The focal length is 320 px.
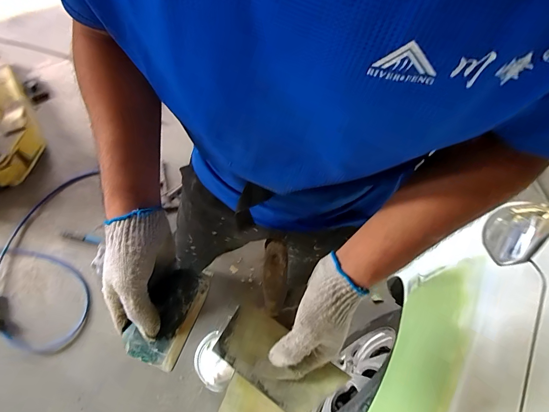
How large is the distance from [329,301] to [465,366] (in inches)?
13.48

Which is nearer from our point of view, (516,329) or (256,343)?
(256,343)

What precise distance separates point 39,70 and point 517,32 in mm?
1827

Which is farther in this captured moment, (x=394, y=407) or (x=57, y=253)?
(x=57, y=253)

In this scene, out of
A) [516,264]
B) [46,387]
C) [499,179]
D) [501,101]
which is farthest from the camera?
[46,387]

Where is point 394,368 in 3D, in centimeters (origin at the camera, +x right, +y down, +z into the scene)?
(22.2, 30.3, 62.6)

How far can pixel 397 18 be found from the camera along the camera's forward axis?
6.06 inches

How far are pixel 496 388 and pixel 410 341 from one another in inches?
6.71

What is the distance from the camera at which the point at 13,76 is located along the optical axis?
4.322ft

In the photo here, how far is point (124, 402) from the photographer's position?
104.8 cm

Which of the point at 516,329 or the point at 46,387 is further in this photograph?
the point at 46,387

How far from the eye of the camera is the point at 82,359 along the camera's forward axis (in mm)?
1092

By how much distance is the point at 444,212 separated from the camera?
12.69 inches

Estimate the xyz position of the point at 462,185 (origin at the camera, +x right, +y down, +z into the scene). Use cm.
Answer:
(18.1, -2.0, 31.6)

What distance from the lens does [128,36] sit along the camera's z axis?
0.25 metres

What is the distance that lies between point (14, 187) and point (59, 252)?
12.88 inches

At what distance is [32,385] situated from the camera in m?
1.04

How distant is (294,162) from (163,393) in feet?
3.63

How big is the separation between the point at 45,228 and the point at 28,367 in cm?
48.3

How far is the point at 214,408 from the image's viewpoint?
108.5cm

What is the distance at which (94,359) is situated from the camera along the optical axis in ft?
3.60

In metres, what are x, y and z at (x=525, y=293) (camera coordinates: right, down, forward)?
(0.421, 0.145, 0.569)

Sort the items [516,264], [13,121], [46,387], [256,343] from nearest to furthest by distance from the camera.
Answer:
[256,343]
[516,264]
[46,387]
[13,121]
